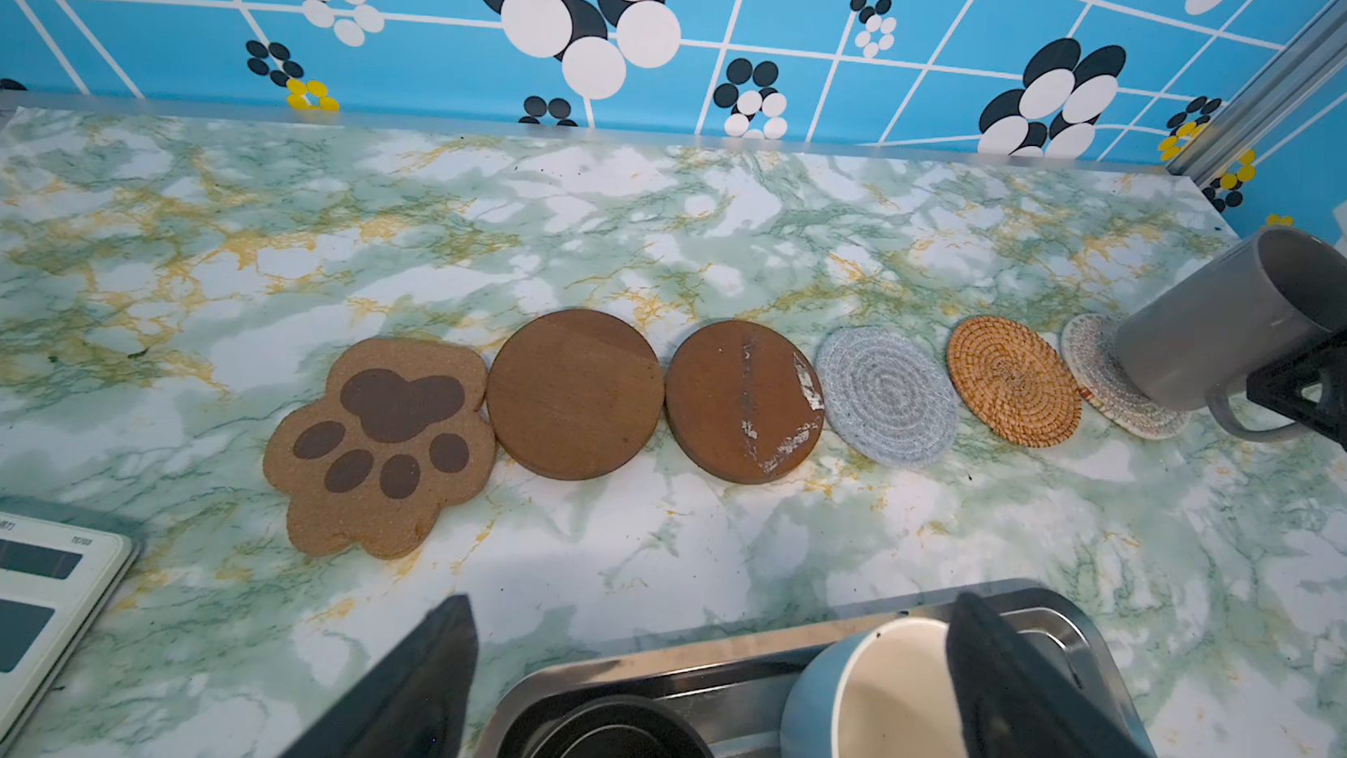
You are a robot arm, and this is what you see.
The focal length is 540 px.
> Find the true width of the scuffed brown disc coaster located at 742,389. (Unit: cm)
approximately 10.6 cm
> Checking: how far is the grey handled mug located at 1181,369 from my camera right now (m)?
approximately 0.389 m
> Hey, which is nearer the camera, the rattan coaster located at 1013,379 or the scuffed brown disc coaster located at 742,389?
the scuffed brown disc coaster
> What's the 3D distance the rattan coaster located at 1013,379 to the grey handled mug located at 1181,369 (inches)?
approximately 4.2 in
